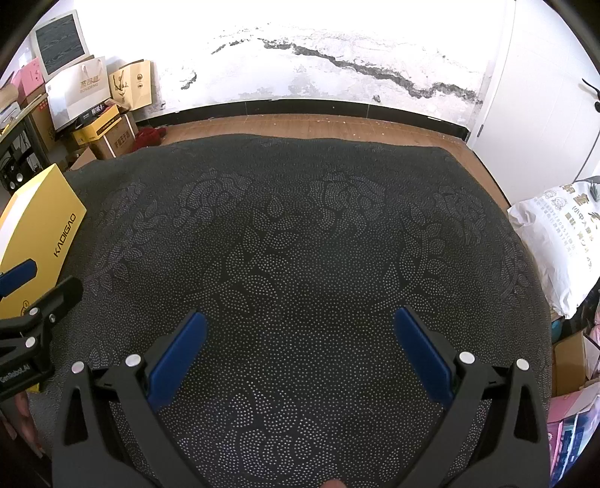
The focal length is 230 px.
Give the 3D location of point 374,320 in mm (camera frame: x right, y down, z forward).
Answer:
(60, 62, 176)

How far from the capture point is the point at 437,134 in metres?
1.275

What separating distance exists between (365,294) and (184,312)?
0.522 feet

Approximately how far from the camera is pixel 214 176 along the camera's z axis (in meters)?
0.274

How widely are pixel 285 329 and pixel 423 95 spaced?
1616 mm

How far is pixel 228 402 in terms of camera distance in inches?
5.39

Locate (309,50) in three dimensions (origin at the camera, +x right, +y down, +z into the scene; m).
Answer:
(0.045, -1.118, 0.961)

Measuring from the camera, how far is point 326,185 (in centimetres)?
26.4

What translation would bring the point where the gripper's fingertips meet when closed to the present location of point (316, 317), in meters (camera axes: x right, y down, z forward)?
(0.011, 0.021, 0.049)

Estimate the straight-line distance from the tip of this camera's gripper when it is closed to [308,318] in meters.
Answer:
0.053

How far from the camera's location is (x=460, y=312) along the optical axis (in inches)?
6.89

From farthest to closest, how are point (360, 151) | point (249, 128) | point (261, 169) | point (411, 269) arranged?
point (249, 128) > point (360, 151) > point (261, 169) > point (411, 269)

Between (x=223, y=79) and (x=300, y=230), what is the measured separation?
4.693ft

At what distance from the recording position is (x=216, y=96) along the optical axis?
1.199 metres

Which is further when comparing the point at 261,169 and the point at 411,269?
the point at 261,169

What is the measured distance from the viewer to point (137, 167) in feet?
0.993

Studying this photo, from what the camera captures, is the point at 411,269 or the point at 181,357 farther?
the point at 411,269

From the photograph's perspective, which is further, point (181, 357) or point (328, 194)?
point (328, 194)

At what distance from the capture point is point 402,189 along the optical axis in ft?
0.876

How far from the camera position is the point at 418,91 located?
3.573 ft

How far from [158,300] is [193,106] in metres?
1.578

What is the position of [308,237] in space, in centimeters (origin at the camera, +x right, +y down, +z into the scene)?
(0.6, -0.8, 22.2)

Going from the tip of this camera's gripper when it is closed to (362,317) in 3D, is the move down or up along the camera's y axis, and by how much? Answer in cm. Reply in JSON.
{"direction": "down", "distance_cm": 2.2}

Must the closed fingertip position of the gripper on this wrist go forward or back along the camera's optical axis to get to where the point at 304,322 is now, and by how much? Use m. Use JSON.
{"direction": "forward", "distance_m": 0.047}

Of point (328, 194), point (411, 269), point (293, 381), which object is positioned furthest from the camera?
point (328, 194)

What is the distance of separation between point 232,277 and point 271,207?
8.9 cm

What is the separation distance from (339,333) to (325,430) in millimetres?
80
